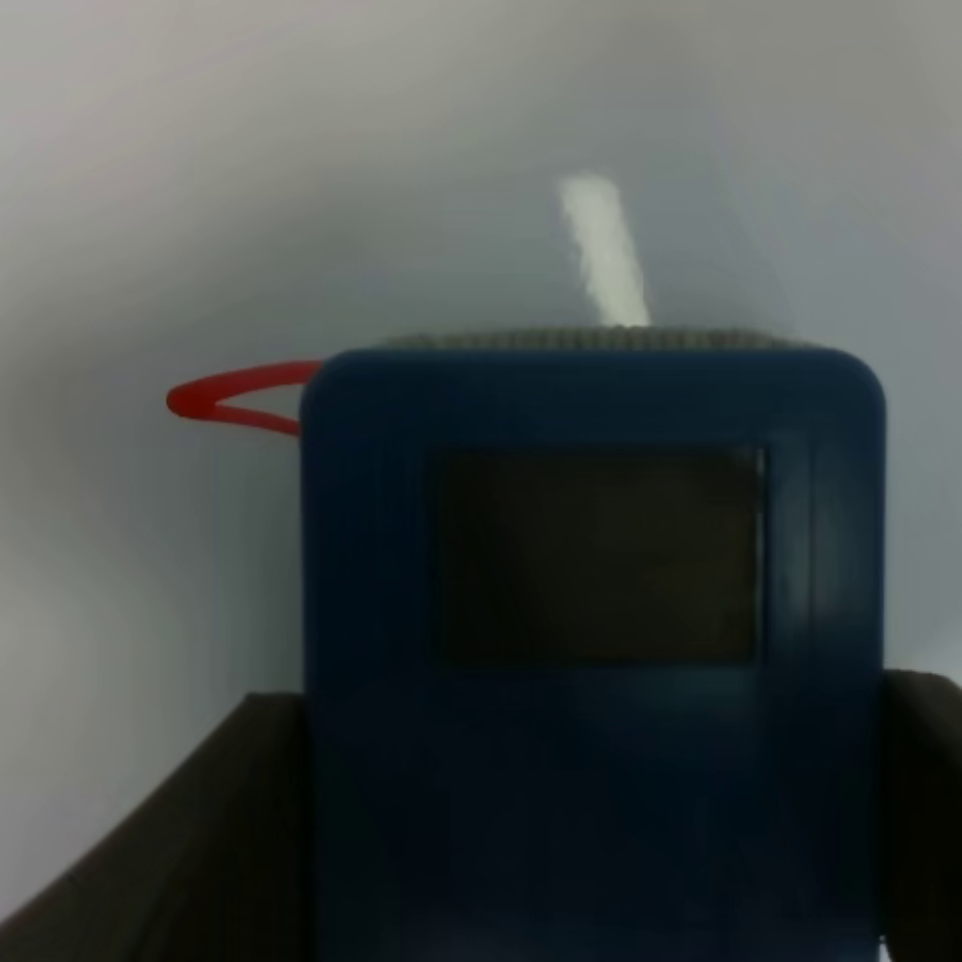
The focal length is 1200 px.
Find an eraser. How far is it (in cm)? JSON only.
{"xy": [592, 662], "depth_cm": 11.1}
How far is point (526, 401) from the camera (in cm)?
10.9
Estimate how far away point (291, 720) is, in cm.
10.9
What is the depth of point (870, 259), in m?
0.146
